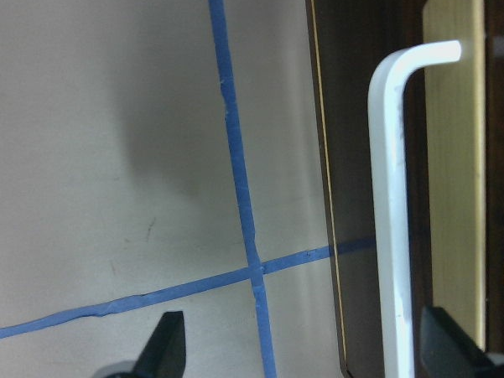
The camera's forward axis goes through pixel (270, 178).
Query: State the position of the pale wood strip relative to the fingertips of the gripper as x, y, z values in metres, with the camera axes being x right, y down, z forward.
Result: 0.059, -0.071, -0.009
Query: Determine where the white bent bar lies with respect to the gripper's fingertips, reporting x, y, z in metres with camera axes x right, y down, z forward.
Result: 0.033, -0.039, -0.010
